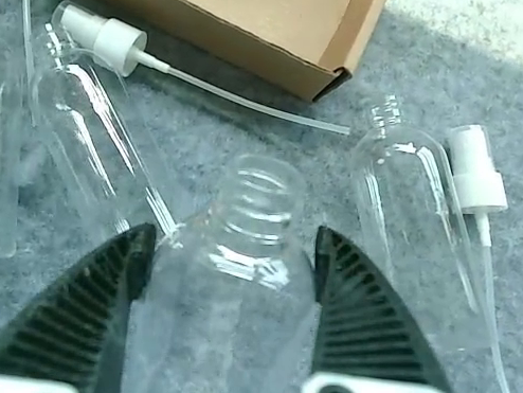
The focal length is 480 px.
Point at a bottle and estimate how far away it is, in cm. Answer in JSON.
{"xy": [418, 242], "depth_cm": 23.4}
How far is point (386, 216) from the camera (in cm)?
23.5
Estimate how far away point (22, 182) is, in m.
0.217
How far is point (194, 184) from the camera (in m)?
0.226
